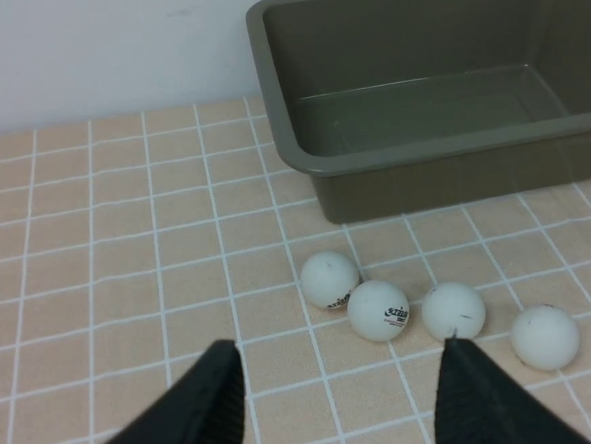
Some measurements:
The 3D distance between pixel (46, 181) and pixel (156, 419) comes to 48.2 cm.
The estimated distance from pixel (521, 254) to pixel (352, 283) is 13.6 cm.
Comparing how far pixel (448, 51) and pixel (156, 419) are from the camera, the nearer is pixel (156, 419).
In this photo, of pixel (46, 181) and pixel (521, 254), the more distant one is pixel (46, 181).
